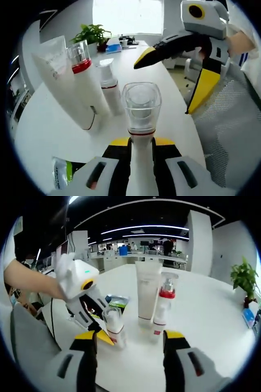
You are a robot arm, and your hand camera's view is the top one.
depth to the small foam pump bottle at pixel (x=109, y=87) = 5 in
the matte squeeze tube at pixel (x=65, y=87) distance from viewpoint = 3 in
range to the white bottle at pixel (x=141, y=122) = 3 in
